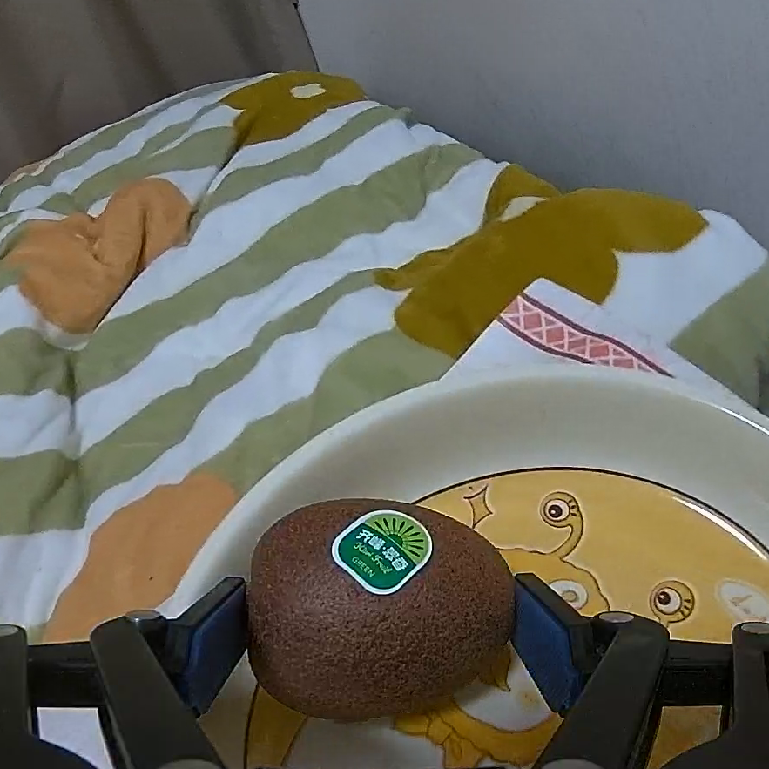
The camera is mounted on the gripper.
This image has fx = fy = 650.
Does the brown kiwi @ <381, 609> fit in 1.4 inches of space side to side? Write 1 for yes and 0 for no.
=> 0
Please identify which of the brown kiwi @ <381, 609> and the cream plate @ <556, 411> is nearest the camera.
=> The brown kiwi
